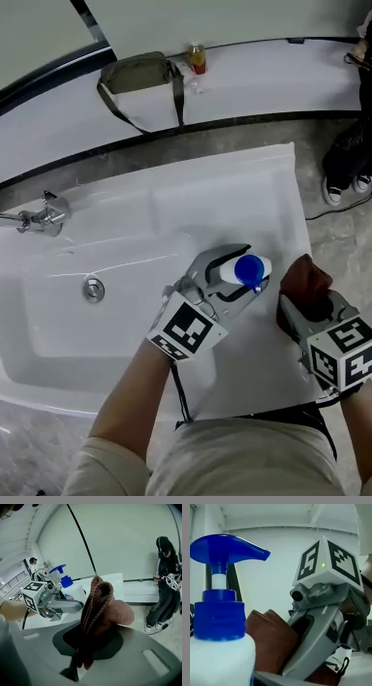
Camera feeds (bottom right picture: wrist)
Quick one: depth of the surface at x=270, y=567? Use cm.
263.8 cm.
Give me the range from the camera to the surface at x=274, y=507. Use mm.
2389 mm.
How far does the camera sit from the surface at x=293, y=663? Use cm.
12.4 cm.
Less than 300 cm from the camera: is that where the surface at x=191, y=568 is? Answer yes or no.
Yes.
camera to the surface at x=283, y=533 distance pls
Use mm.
2789 mm.
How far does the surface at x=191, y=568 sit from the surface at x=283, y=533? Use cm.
215.7 cm.
